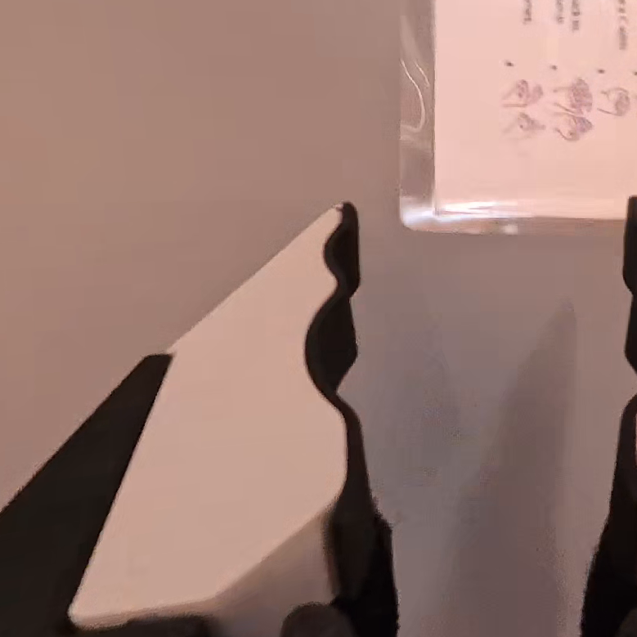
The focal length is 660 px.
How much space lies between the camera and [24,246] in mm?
181

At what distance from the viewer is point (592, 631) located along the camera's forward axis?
17.0cm

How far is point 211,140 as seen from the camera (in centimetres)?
17.6

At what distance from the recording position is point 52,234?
18.0 centimetres

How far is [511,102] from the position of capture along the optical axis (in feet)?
0.554

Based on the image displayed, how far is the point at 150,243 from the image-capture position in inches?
7.02

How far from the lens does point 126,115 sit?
0.178 metres
